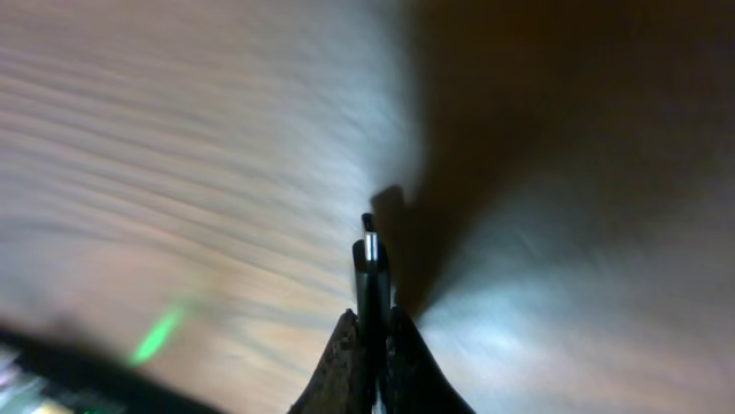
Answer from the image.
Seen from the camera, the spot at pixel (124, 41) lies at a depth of seven centimetres.
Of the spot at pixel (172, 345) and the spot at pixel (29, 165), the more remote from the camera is the spot at pixel (172, 345).
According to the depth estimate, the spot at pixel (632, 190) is five centimetres from the camera.
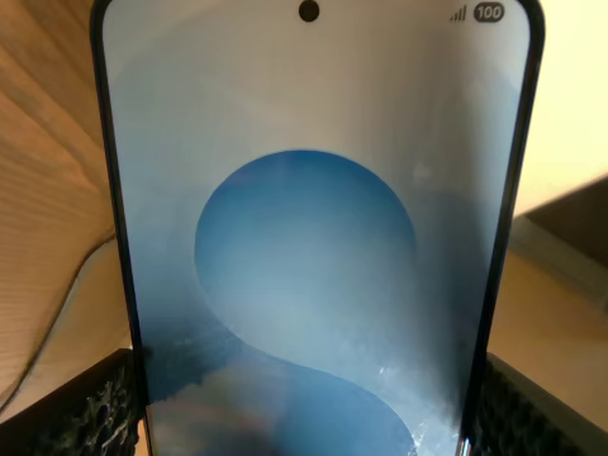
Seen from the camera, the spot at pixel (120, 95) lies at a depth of seven centimetres.
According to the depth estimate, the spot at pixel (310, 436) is nine centimetres from the camera.
